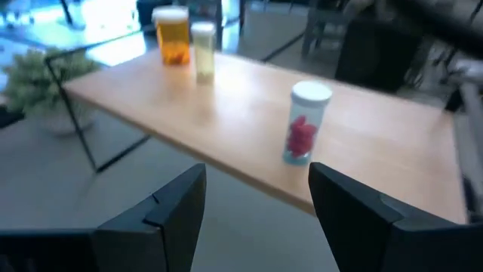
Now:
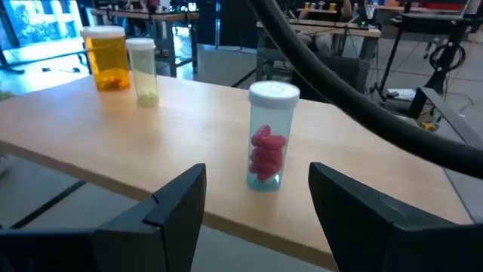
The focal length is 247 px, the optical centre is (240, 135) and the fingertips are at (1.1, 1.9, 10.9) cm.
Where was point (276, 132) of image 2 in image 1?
[310, 121]
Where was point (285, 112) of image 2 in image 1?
[317, 110]
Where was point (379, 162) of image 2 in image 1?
[401, 152]
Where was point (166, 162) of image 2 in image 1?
[221, 133]
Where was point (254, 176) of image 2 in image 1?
[289, 153]
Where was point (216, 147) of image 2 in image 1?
[261, 124]
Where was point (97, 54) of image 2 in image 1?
[163, 32]
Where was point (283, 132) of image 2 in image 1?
[315, 122]
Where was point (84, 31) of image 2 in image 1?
[155, 15]
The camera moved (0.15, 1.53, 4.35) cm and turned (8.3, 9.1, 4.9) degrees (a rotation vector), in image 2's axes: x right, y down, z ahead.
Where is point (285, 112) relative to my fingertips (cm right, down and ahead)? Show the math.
In image 1: (317, 110)
Lens distortion: small
Without the rotation = (317, 110) rotated by (-8.3, -9.1, -4.9) degrees = (275, 142)
Parallax in y = 142 - 112 = 30 px
Pixels from centre = 142 - 135 = 7 px
Depth = (focal length * move down - pixels from centre * move ahead) / parallax = (247 * 1.53 - 7 * 4.35) / 30 = (377.91 - 30.45) / 30 = 347.46 / 30 = 11.6 cm
Right of the camera = (x - centre x) * depth / focal length = (285 - 240) * 11.6 / 247 = 2.1 cm
Down from the camera = (y - centre y) * depth / focal length = (112 - 135) * 11.6 / 247 = -1.1 cm
From the fingertips = (right, down, depth) - fingertips = (2.1, -1.1, 11.6) - (1.1, 1.9, 10.9) = (1.0, -3.0, 0.7) cm
Between the fingers? no
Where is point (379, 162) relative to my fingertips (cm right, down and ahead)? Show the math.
In image 1: (401, 152)
Lens distortion: small
Without the rotation = (401, 152) rotated by (-8.3, -9.1, -4.9) degrees = (354, 174)
Parallax in x = 354 - 379 = -25 px
Pixels from centre = 354 - 240 = 114 px
Depth = (focal length * move right - pixels from centre * move ahead) / parallax = (247 * 0.15 - 114 * 4.35) / (-25) = (37.05 - 495.9) / (-25) = -458.85 / (-25) = 18.4 cm
Right of the camera = (x - centre x) * depth / focal length = (379 - 240) * 18.4 / 247 = 10.4 cm
Down from the camera = (y - centre y) * depth / focal length = (162 - 135) * 18.4 / 247 = 2.0 cm
From the fingertips = (right, down, depth) - fingertips = (10.4, 2.0, 18.4) - (1.1, 1.9, 10.9) = (9.3, 0.1, 7.5) cm
Between the fingers? no
